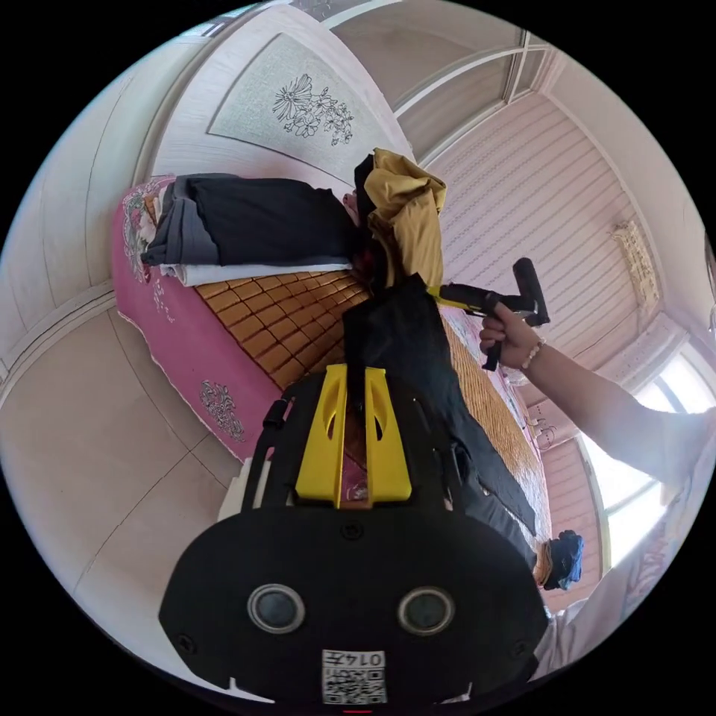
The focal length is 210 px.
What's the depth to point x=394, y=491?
6 centimetres
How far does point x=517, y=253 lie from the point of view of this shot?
142 centimetres
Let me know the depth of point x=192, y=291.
19 centimetres
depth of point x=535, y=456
109 centimetres
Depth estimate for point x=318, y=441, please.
8 centimetres
